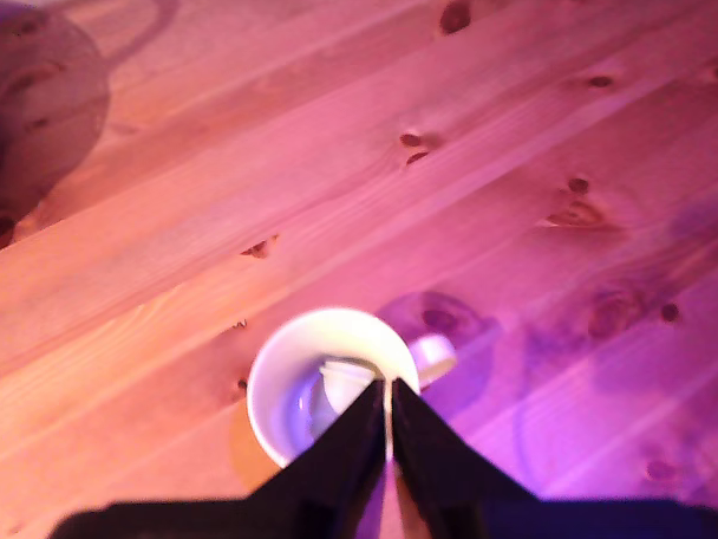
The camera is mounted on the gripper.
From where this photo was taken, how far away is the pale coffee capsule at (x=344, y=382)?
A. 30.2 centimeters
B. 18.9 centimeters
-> A
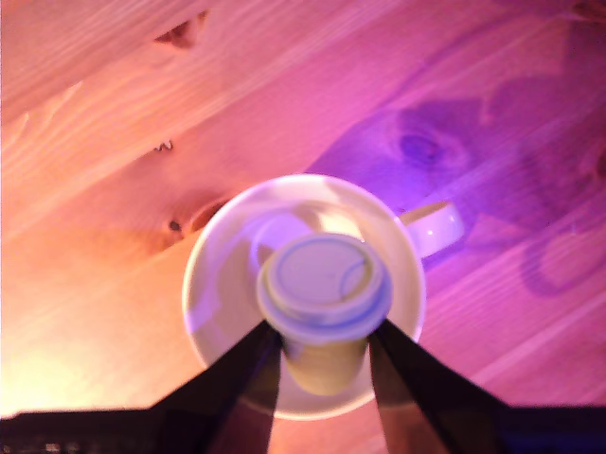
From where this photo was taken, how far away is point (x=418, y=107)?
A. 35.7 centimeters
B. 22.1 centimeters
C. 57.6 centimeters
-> B
